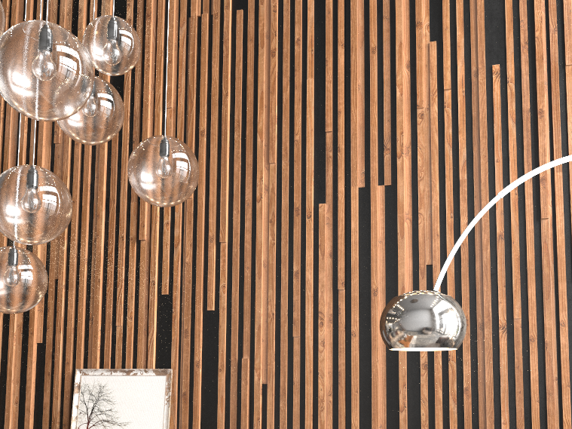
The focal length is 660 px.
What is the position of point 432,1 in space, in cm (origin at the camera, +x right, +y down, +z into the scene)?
(94, -135, 448)

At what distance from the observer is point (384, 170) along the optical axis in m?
4.27

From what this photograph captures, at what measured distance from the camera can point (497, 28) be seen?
4.31 metres

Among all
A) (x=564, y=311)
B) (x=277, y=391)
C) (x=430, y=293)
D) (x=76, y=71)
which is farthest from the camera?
(x=277, y=391)

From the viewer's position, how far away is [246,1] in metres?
4.86

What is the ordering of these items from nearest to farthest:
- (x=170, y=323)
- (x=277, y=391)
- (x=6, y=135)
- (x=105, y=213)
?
(x=277, y=391) → (x=170, y=323) → (x=105, y=213) → (x=6, y=135)

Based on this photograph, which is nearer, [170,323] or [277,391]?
[277,391]

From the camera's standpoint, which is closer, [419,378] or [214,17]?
[419,378]

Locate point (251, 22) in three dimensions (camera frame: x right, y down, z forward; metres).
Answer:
(-0.24, -1.30, 4.79)

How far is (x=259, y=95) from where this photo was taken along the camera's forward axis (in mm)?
4625

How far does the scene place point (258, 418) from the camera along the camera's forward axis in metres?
4.08

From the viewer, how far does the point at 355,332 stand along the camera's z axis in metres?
4.05

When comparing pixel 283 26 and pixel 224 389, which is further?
pixel 283 26

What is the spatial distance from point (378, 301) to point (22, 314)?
258cm

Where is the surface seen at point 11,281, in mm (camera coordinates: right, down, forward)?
(-926, 228, 2244)

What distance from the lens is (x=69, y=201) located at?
204cm

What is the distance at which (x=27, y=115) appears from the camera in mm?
1708

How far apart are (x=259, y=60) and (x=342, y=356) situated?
208cm

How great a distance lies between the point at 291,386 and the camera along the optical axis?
4.10 meters

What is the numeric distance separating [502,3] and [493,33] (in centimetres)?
20

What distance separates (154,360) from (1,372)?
1.22 meters

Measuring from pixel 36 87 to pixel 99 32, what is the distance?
1.39 feet

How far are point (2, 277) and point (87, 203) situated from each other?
8.62 ft
